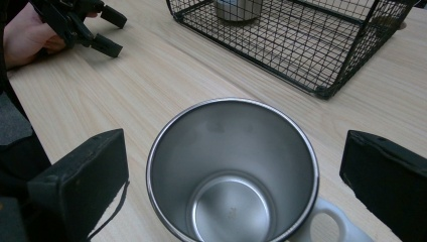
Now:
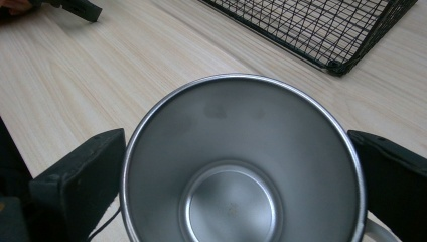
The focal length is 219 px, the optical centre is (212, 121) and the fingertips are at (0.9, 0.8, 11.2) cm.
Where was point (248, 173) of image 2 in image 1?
[245, 182]
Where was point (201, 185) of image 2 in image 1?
[205, 193]
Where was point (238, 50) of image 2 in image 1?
[237, 79]
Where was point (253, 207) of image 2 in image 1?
[250, 211]
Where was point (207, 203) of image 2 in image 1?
[211, 208]
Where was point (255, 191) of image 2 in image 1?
[251, 197]
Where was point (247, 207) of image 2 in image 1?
[245, 211]
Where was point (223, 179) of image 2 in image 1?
[223, 188]
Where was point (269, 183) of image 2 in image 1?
[263, 189]
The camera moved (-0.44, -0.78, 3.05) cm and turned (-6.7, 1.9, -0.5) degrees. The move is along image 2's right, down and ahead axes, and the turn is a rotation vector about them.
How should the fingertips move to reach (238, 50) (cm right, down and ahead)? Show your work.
Same point in image 1: (237, 79)
Lens distortion: small
Without the rotation = (237, 79) rotated by (6.7, -1.9, 0.5) degrees = (231, 52)
Shift in x = 231 − 238 = -7 px, too small to triangulate
Depth by eye ≈ 25.9 cm
Right of the camera = (x − centre x) × depth ÷ focal length = (238 − 212) × 25.9 ÷ 219 = 3.1 cm
Down from the camera = (y − centre y) × depth ÷ focal length = (50 − 121) × 25.9 ÷ 219 = -8.4 cm
From the fingertips = (right, down, depth) − fingertips = (3.1, -8.4, 25.9) − (0.9, 0.8, 11.2) = (2.2, -9.2, 14.7) cm
Between the fingers? no
